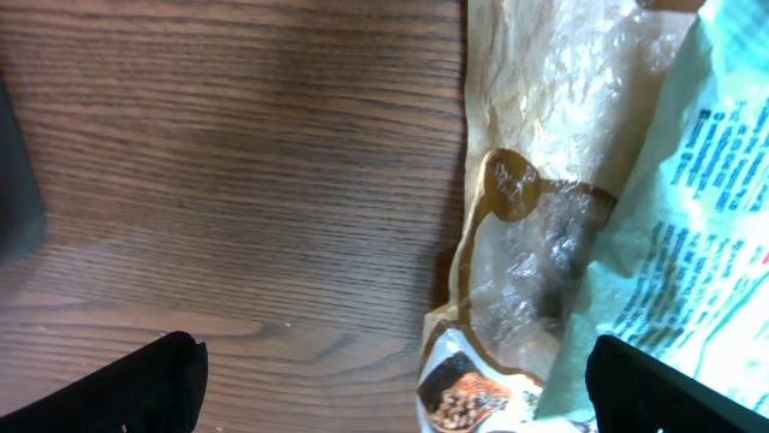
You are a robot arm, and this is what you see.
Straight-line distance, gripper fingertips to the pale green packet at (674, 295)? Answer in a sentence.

Measured at the fingertips, my distance to the pale green packet at (674, 295) is 0.073 m.

